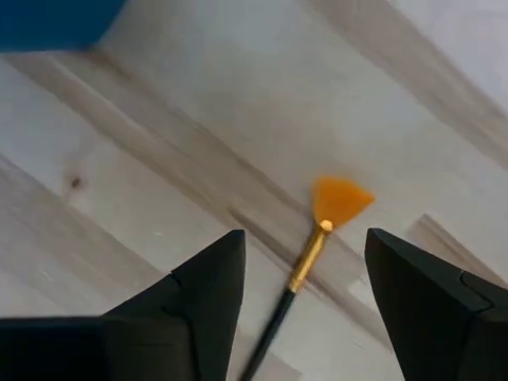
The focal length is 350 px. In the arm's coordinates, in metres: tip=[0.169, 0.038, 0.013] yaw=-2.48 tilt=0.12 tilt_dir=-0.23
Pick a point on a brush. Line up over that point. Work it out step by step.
Brush: pixel (342, 199)
Where the gripper would land: (313, 219)
Error right in the image ≈ 0.011 m
Error up in the image ≈ 0.008 m
Image right, in the arm's axes = (cos(yaw), sin(yaw)) = (cos(-2.48), sin(-2.48)) = (-0.789, -0.614)
Image up, in the arm's axes = (-sin(yaw), cos(yaw)) = (0.614, -0.789)
Move = error right × image right + error up × image up = 0.011 × (-0.789, -0.614) + 0.008 × (0.614, -0.789) = (-0.004, -0.013) m
Goal = tip + move = (0.169, 0.038) + (-0.004, -0.013) = (0.165, 0.025) m
Length of the move = √((-0.004)² + (-0.013)²) = 0.014 m
Lined up before the move (within 0.02 m)? 0.014 < 0.02, so yes
